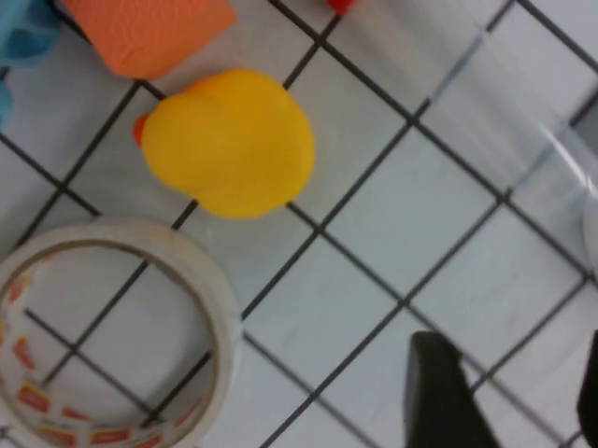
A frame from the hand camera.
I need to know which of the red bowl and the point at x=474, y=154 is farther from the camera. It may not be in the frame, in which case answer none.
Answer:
none
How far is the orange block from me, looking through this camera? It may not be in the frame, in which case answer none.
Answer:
155 mm
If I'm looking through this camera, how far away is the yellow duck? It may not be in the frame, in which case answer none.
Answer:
159 mm
